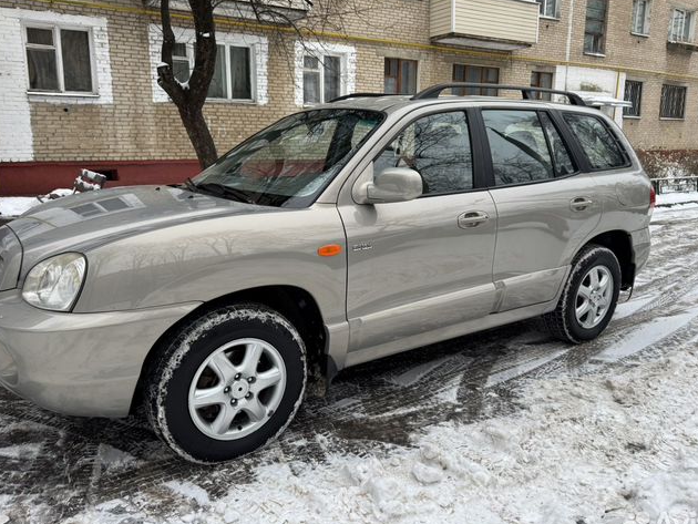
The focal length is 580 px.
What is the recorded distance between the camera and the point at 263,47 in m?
12.6

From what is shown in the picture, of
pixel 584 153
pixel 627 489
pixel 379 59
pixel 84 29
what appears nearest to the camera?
pixel 627 489

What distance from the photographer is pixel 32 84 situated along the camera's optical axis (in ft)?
34.5

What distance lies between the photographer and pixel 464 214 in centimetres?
341

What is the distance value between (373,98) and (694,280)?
4.47 meters

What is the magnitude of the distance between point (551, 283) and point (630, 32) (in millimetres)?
19583

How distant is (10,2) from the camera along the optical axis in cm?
999

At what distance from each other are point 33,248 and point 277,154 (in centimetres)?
149

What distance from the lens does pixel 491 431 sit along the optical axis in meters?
3.08

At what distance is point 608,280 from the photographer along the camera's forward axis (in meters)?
4.45

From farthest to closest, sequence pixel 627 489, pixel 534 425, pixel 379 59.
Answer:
pixel 379 59 → pixel 534 425 → pixel 627 489

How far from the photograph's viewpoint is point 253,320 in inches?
107

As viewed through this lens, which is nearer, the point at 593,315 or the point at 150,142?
the point at 593,315

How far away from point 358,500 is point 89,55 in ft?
35.9

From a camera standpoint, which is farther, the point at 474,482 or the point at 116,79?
the point at 116,79

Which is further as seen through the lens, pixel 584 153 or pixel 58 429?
pixel 584 153

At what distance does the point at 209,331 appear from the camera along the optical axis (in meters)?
2.61

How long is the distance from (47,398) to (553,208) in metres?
3.14

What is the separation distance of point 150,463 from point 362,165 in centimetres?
182

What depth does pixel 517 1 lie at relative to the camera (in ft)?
50.7

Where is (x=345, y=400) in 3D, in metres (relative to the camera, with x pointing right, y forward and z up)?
(-0.02, 3.48, -0.82)

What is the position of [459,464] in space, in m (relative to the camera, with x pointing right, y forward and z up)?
(0.52, 2.78, -0.96)

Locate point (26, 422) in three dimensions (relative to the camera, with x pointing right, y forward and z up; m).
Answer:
(-1.75, 3.14, -0.87)
